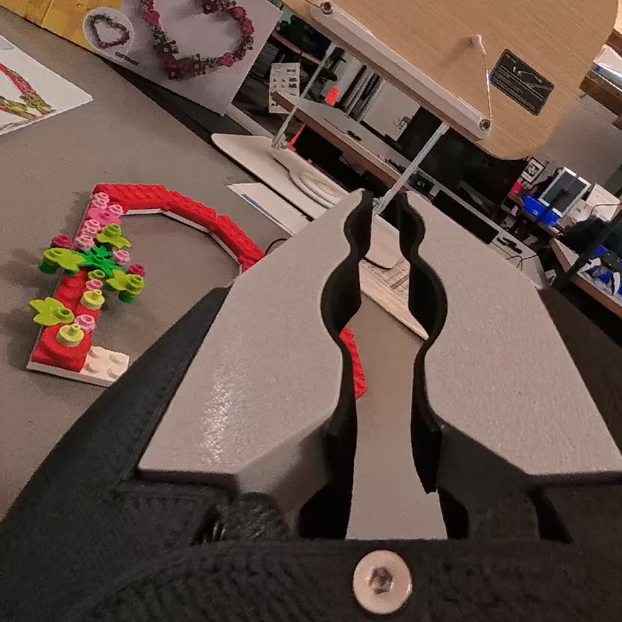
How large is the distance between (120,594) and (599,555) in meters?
0.049

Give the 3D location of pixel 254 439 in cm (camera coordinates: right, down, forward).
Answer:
(-0.7, 1.7, 7.4)

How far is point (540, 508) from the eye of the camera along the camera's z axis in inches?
2.44

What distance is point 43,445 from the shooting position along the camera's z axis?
176 millimetres

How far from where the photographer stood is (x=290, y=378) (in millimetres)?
81

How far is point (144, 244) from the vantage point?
0.290 metres

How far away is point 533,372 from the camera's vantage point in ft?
0.248

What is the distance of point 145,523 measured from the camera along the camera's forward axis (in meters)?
0.067

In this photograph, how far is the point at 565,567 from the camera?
52 mm

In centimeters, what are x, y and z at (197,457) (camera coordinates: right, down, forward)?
(-1.4, 1.9, 7.3)

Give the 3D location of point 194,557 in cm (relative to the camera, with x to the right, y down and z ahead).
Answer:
(-1.1, 2.5, 5.9)

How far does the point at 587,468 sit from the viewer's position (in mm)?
63

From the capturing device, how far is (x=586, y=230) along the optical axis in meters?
2.986
